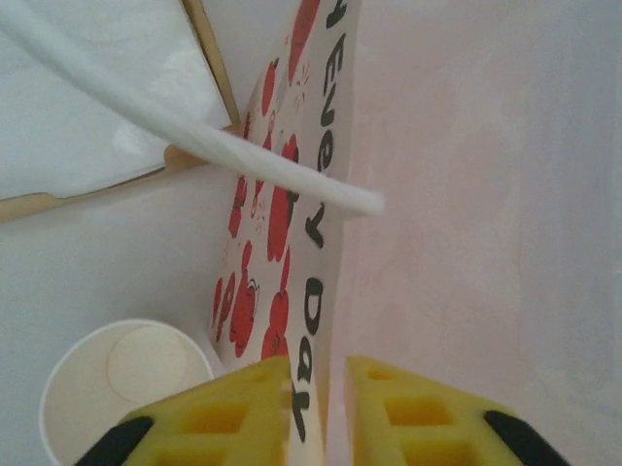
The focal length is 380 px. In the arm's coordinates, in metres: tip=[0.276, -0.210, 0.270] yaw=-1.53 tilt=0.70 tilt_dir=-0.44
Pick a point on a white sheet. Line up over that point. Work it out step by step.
White sheet: at (86, 107)
Going straight down, the gripper lands at: (259, 343)
Offset right in the picture ~ -0.103 m
Offset up in the picture ~ 0.166 m
Picture right, in the arm's axes = (cos(yaw), sin(yaw)) = (cos(-1.53), sin(-1.53)) = (0.041, -0.999)
Picture up, in the arm's axes = (-sin(yaw), cos(yaw)) = (0.999, 0.041)
Move = offset right * picture right + offset up * picture up = -0.103 * (0.041, -0.999) + 0.166 * (0.999, 0.041) = (0.162, 0.110) m
Target = tip + move = (0.276, -0.210) + (0.162, 0.110) = (0.438, -0.100) m
Length of the move = sqrt(0.162**2 + 0.110**2) = 0.196 m
Lined up already (within 0.02 m)? 0.196 >= 0.02, so no
